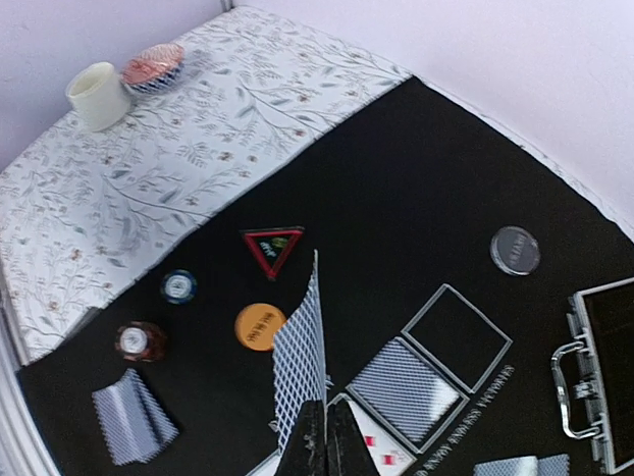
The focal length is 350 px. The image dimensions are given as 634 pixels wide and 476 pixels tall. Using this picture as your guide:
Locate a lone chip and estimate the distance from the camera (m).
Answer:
(178, 286), 0.361 m

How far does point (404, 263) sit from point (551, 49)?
32.6 centimetres

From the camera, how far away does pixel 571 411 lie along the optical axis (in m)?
0.261

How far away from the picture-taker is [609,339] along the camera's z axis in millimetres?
269

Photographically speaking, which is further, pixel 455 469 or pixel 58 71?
pixel 58 71

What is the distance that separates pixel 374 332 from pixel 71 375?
0.348m

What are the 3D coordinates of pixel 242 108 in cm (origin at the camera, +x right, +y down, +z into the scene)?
(-11.4, -19.6, 49.5)

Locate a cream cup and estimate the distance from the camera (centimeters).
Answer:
(99,96), 45.4 centimeters

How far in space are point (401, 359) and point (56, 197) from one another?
545 millimetres

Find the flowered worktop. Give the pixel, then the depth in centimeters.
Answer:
[198,167], 44.4 centimeters

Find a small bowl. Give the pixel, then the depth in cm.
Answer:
(154, 67), 54.0 cm

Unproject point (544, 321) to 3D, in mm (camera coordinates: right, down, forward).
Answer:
(247, 91, 315)

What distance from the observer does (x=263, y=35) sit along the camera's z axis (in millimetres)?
603

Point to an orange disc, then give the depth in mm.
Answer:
(260, 326), 335 mm

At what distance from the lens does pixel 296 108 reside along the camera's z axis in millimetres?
485

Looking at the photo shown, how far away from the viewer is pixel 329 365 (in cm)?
31.6

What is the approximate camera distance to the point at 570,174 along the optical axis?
1.330 feet

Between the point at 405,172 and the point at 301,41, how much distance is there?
360 mm

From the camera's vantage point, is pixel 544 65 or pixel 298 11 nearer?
pixel 544 65

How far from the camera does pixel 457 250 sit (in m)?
0.363

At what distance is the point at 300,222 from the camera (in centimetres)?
39.1

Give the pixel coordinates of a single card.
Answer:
(300, 351)

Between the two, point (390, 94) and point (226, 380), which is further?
point (390, 94)
